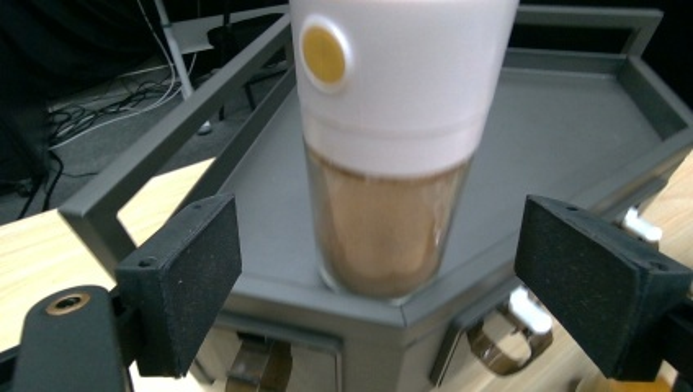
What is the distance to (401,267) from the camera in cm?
13.5

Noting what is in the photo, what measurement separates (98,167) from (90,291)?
206.9cm

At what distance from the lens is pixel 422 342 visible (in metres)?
0.153

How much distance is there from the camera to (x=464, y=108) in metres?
0.100

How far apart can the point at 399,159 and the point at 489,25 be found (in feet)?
0.134

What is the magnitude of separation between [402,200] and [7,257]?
39.9 cm

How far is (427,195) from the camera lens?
0.379ft

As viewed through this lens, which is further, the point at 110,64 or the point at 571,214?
the point at 110,64

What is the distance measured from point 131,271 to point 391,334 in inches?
3.97

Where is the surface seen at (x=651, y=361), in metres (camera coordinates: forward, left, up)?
(0.068, -0.059, -0.032)

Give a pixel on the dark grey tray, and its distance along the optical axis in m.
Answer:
(572, 123), 0.285 m

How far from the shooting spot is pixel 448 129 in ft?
0.331

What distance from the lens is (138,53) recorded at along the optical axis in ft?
7.550

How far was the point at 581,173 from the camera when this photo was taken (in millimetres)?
245

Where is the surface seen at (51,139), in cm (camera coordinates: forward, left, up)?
(194.4, 163.2, 31.4)

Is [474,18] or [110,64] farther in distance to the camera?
[110,64]

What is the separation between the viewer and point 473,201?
0.235m

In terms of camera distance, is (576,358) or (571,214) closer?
(571,214)

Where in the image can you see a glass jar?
(393,164)
